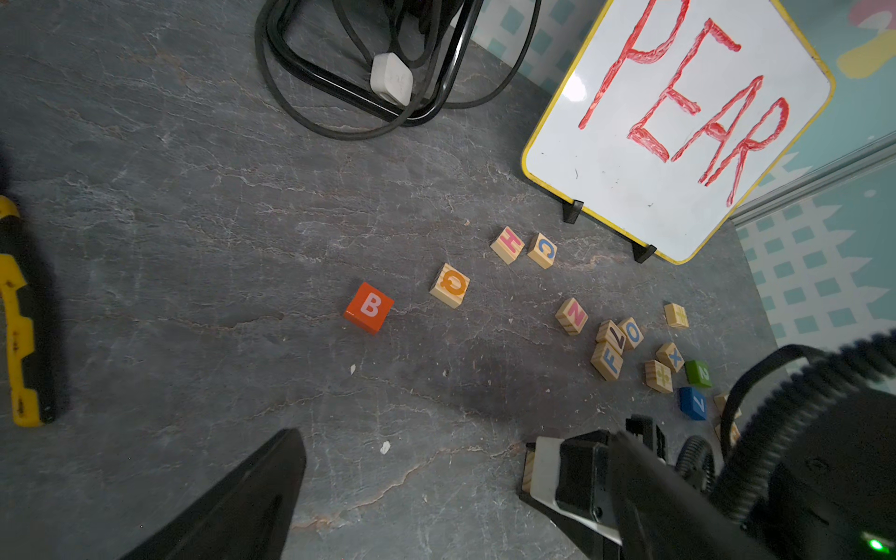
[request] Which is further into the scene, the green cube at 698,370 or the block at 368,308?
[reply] the green cube
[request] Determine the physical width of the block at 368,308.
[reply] 2.9 cm
